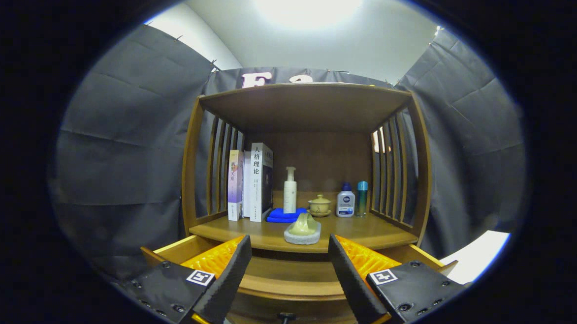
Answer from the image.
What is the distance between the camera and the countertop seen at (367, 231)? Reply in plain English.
0.328 meters.

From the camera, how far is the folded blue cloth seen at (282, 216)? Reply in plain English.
It's 0.445 meters away.

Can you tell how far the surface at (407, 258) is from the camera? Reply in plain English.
The camera is 0.202 meters from the surface at (407, 258).

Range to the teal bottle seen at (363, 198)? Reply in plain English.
0.485 meters or so.

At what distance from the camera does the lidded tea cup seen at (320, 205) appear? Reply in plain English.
The depth is 0.500 meters.

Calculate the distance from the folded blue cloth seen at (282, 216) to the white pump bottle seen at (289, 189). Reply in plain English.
0.106 meters

